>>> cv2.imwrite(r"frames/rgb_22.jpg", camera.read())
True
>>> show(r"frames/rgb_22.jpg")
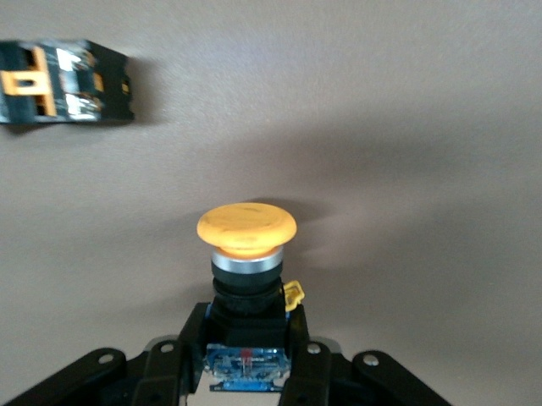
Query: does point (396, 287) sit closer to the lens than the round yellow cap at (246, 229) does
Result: no
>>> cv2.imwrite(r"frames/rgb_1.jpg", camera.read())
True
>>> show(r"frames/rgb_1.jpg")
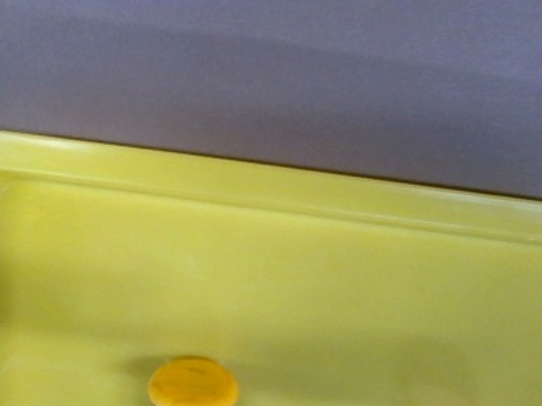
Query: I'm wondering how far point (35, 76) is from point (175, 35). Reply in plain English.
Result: It comes to 0.056 meters.
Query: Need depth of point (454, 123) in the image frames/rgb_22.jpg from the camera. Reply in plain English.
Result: 0.152 meters from the camera.
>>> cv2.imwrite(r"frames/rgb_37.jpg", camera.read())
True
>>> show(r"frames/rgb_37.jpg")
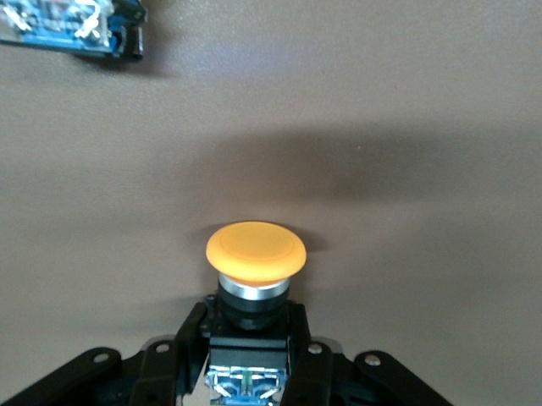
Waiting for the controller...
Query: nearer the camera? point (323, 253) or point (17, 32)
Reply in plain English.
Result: Point (17, 32), by the look of it.
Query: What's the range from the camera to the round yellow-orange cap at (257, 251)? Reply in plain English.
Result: About 0.122 meters from the camera.
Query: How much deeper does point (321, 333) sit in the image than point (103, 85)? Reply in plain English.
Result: 0.036 meters.
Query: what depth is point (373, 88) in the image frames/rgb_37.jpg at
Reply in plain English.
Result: Somewhere near 0.127 meters.
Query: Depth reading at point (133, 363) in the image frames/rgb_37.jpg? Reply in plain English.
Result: The depth is 0.115 meters.
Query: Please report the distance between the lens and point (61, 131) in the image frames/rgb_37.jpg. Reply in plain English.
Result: The depth is 0.135 meters.
